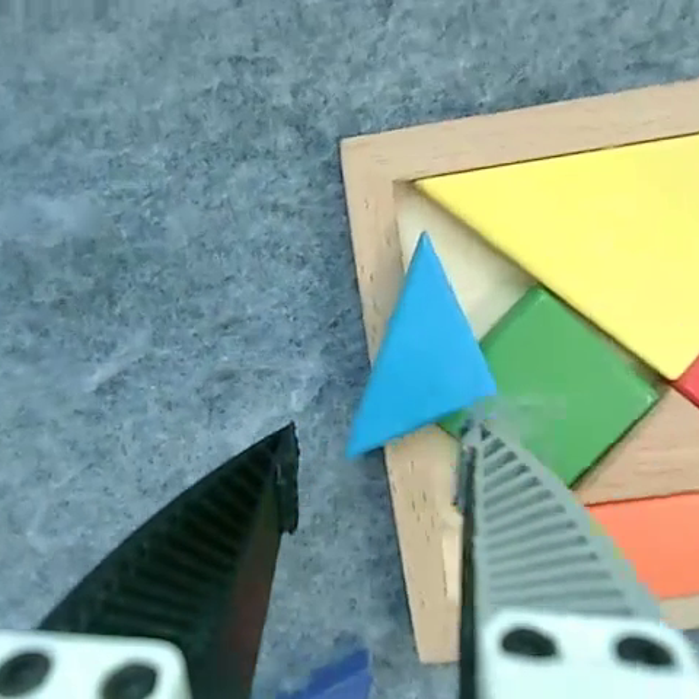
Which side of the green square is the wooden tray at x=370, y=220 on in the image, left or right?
Left.
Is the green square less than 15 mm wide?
Nope.
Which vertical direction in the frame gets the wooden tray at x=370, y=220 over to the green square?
Down.
